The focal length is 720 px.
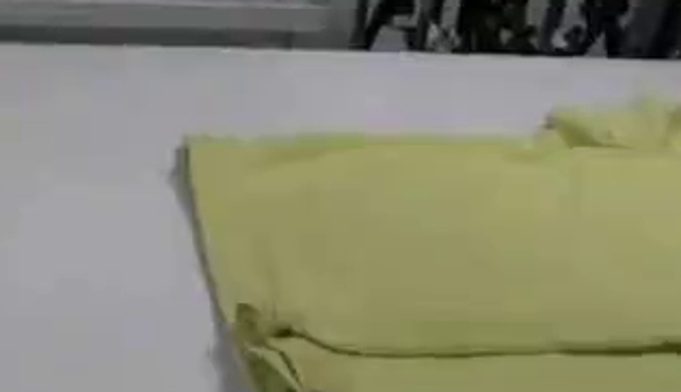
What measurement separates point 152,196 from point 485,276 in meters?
0.187

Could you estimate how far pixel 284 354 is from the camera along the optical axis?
0.924 ft

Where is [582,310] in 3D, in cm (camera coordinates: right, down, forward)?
(11.1, 5.4, 34.2)

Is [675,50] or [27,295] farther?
[675,50]

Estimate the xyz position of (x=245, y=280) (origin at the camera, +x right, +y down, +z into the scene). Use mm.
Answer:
(-45, 39, 327)

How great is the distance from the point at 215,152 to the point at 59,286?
15.5 cm

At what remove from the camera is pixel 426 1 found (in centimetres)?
129.0

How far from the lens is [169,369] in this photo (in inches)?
10.68

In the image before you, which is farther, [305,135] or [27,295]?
[305,135]

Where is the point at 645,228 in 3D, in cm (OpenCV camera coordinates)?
(17.4, 2.0, 43.1)

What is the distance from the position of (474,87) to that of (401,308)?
1.196ft

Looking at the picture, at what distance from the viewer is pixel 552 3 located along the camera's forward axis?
4.670 feet

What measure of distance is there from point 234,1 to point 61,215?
32.88 inches

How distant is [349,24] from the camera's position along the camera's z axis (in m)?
1.071

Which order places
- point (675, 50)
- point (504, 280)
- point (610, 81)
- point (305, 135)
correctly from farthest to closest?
point (675, 50) > point (610, 81) > point (305, 135) > point (504, 280)

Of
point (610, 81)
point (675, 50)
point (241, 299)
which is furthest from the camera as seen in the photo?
point (675, 50)

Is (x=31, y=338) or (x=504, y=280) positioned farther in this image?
(x=504, y=280)

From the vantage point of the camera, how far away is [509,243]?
1.294 feet

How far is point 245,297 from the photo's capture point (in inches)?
12.36

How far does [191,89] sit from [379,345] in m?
0.329

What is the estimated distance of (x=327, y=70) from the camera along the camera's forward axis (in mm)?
644

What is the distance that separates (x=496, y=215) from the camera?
0.421 metres

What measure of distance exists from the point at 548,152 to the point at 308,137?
0.168m
